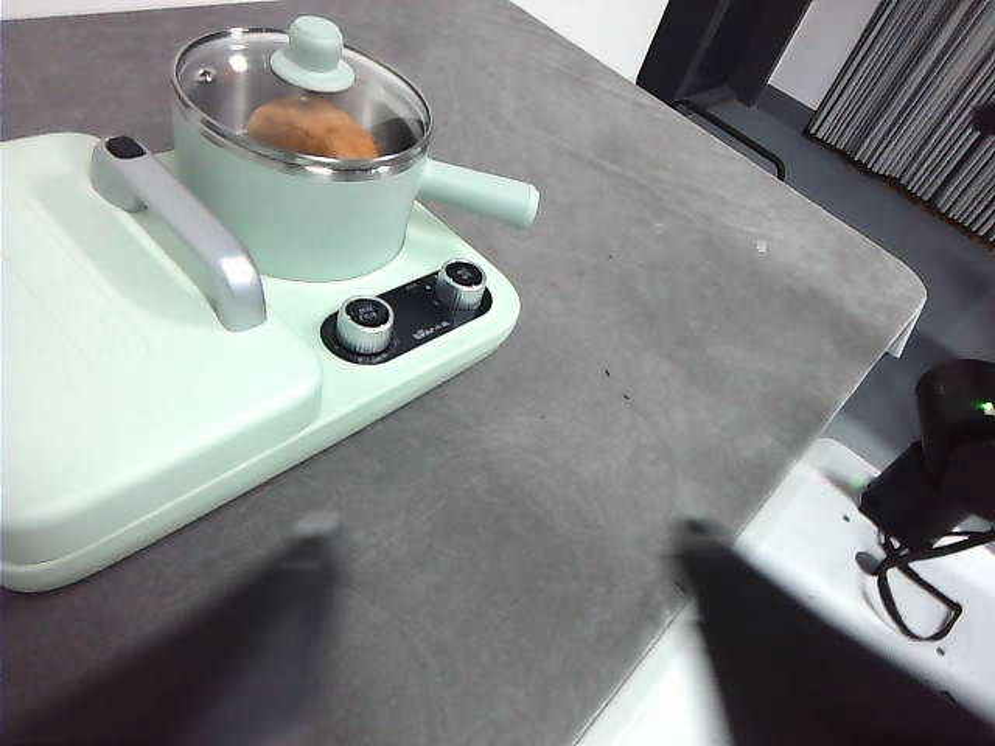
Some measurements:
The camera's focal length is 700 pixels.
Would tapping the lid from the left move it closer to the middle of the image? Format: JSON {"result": "yes"}
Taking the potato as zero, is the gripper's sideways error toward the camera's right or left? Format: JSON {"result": "right"}
